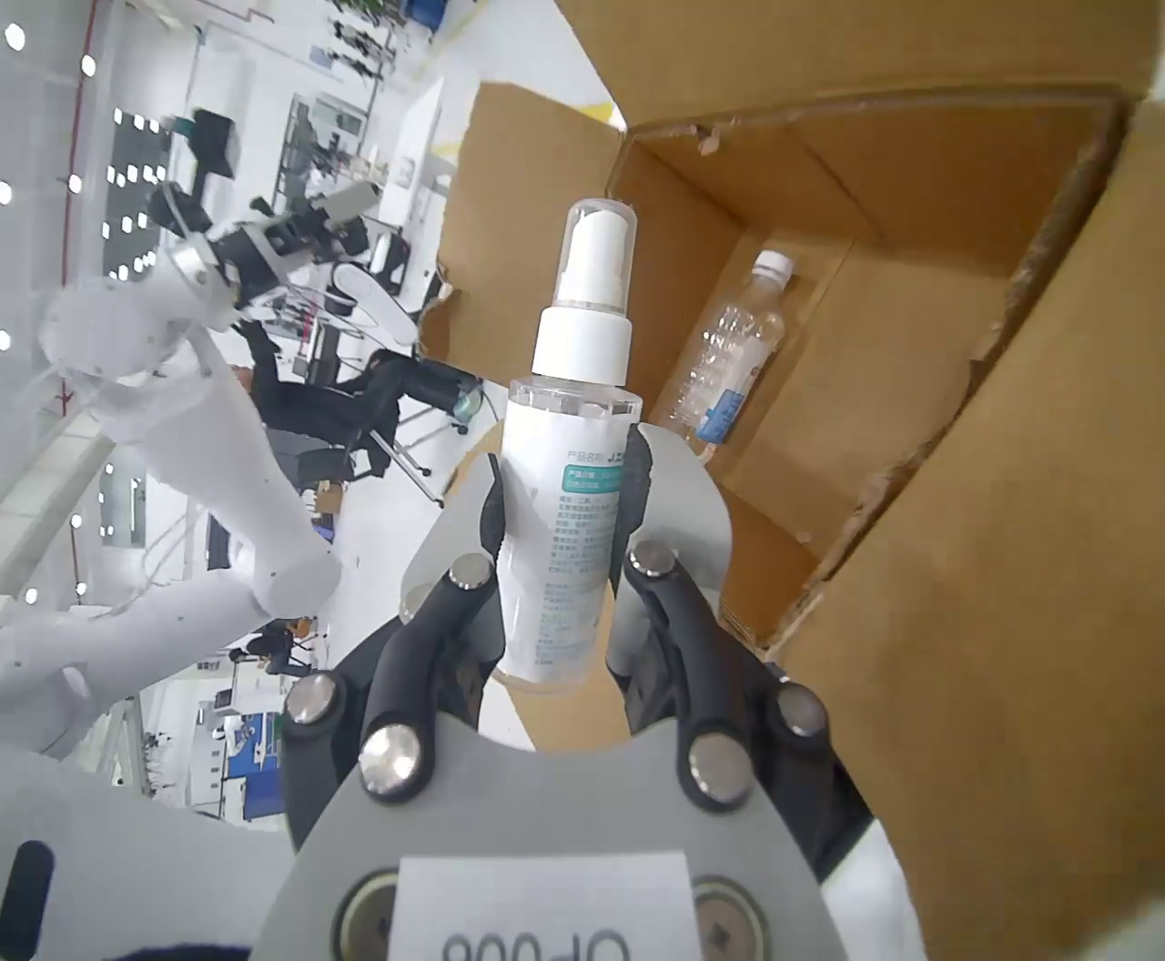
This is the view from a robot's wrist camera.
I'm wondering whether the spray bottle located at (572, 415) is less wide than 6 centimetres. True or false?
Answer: True.
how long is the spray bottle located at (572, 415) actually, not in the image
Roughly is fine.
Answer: 14 centimetres.
